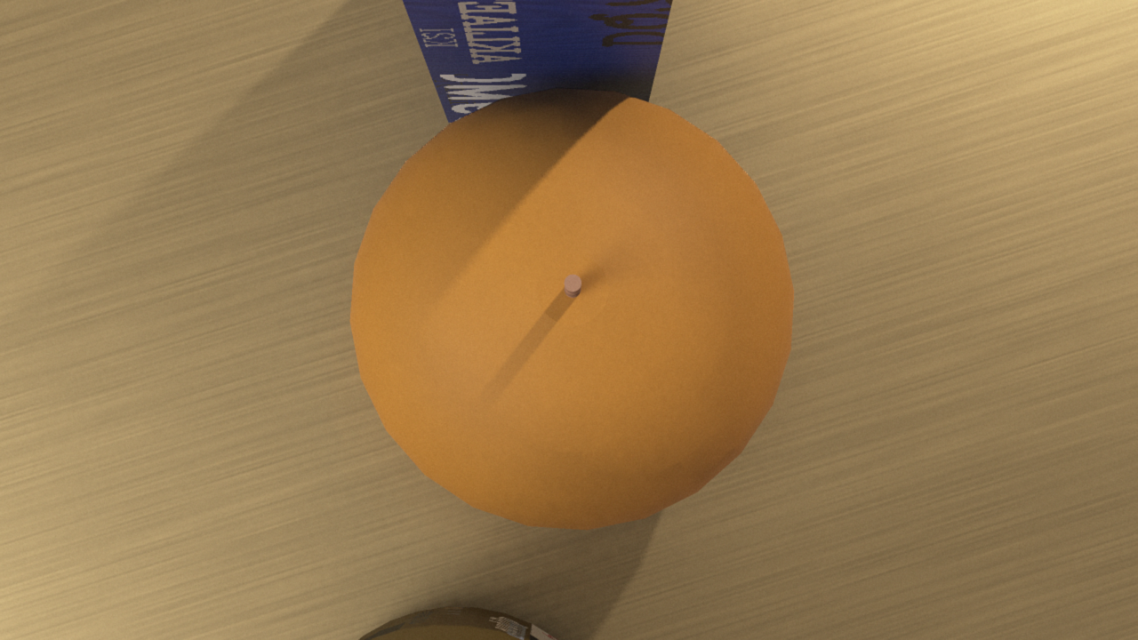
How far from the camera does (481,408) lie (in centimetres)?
24.7

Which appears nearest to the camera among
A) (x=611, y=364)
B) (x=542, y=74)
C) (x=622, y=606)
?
(x=611, y=364)

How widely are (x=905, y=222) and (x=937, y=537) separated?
6.2cm

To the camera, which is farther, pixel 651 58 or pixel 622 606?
pixel 622 606

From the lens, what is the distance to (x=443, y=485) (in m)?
0.270

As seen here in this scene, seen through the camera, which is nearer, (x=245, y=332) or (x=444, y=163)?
(x=444, y=163)

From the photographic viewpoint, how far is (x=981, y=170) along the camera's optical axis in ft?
1.034

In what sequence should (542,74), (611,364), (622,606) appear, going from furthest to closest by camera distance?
(622,606), (542,74), (611,364)

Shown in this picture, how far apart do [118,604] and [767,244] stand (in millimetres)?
145

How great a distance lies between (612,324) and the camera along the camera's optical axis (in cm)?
24.3

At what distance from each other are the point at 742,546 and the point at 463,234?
98mm

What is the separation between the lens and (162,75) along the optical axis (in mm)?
317

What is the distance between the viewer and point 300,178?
31.5 centimetres

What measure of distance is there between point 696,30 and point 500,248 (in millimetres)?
93

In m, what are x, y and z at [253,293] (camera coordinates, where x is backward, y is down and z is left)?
(-0.313, -0.005, 0.062)

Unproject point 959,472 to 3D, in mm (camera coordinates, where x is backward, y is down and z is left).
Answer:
(-311, 30, -76)

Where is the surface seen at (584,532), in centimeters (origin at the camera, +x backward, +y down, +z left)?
(-31.0, 4.1, -0.3)

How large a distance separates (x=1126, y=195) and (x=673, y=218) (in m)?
0.116

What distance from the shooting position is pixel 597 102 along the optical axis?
0.261 m

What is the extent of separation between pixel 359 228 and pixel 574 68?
66mm

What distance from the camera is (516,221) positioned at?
0.245 metres

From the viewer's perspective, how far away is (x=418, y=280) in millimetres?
250
